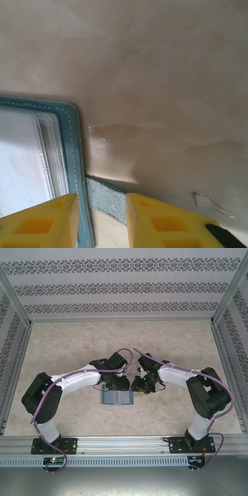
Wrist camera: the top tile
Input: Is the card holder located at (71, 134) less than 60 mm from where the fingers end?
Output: Yes.
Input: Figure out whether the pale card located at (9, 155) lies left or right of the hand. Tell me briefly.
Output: The pale card located at (9, 155)? left.
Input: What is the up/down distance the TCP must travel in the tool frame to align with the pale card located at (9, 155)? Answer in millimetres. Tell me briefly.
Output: Should be 7 mm up.
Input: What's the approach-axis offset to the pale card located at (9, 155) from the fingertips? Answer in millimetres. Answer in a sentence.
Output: That'd be 28 mm.
